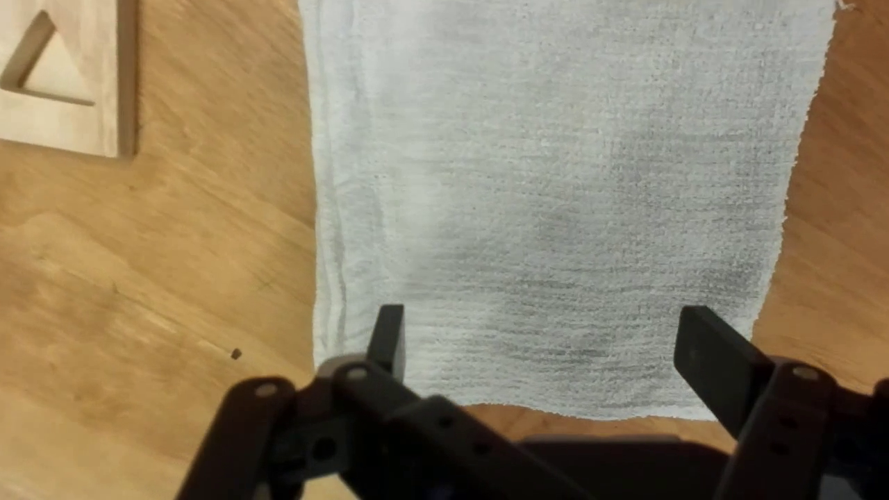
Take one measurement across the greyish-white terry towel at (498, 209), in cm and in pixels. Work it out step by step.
True size: about 19.9 cm
Endpoints: (317, 209), (783, 209)
Size in pixels = 783 - 317 = 466 px
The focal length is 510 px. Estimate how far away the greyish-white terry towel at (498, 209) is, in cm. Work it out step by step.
Depth = focal length * true size / size in pixels = 510 * 19.9 / 466 = 21.8 cm
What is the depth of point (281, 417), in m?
0.099
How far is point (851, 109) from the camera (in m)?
0.223
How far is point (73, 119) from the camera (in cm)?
20.8
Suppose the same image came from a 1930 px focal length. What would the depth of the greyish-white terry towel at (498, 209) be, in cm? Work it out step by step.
Depth = focal length * true size / size in pixels = 1930 * 19.9 / 466 = 82.4 cm
